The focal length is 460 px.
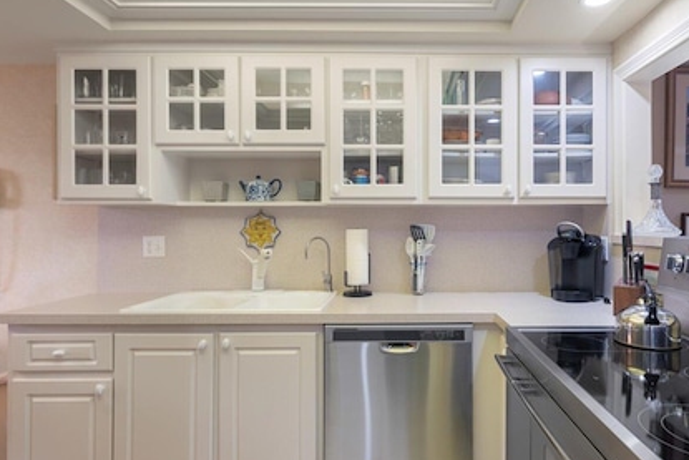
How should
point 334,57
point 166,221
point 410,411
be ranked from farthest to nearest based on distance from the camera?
point 166,221
point 334,57
point 410,411

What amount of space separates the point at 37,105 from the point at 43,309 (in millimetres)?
1311

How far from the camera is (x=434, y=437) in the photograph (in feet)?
6.16

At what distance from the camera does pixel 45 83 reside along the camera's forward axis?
282cm

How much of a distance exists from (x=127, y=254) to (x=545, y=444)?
239 centimetres

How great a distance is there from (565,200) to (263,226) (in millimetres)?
1602

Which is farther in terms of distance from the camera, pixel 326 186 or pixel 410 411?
pixel 326 186

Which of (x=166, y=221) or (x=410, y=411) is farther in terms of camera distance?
(x=166, y=221)

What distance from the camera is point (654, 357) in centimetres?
119

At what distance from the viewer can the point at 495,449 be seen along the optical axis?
187 centimetres

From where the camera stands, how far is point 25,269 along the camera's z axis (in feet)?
9.36

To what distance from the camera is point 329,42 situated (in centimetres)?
222

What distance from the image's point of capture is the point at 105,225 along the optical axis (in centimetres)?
276

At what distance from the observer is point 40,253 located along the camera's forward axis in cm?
284

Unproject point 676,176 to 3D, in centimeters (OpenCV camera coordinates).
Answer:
(173, -28, 217)

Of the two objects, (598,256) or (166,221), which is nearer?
(598,256)

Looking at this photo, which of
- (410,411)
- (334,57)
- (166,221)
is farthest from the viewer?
(166,221)

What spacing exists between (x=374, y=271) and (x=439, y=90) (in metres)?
1.02

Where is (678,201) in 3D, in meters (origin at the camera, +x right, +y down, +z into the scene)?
(1.75, -0.15, 2.18)

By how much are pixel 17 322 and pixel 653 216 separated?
107 inches

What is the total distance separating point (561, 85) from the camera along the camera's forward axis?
2.12 m

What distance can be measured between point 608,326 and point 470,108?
1.17 metres

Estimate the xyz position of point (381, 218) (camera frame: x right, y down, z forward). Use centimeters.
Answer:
(22, -6, 254)
